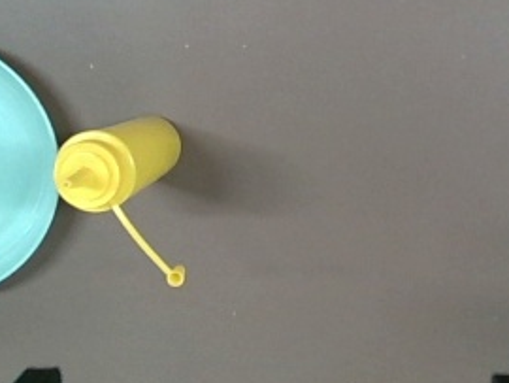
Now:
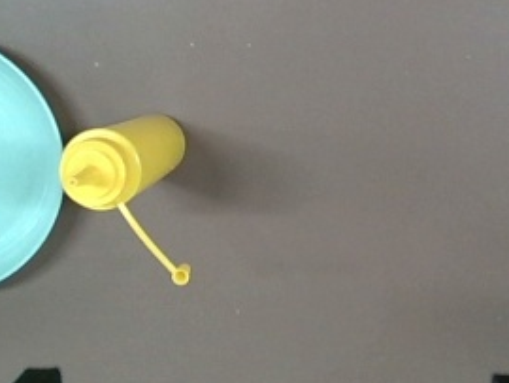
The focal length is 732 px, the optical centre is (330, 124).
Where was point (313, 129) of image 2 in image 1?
[309, 130]
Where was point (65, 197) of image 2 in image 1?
[60, 199]
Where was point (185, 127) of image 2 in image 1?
[180, 128]
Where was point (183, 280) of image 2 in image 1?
[178, 281]
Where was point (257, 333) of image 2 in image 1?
[253, 334]
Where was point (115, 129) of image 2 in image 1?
[110, 131]
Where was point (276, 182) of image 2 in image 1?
[271, 183]
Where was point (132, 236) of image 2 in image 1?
[127, 238]
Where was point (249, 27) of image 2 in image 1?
[244, 28]
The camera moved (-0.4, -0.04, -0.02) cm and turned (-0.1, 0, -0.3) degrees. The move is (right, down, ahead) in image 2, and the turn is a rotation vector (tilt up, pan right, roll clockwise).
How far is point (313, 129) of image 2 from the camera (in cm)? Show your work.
In image 1: (309, 130)
Lens distortion: small
With the camera's turn undone = (309, 130) rotated by (0.1, 0, 0.3) degrees = (309, 129)
Disparity in x = 309 - 313 = -4 px, too small to triangulate
Estimated depth ≈ 55.6 cm
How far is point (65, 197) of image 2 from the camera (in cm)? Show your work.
In image 1: (60, 199)
Lens distortion: small
With the camera's turn undone = (60, 199) rotated by (0.1, 0, 0.3) degrees = (60, 196)
Disparity in x = 60 - 65 = -5 px, too small to triangulate
Estimated depth ≈ 56.2 cm
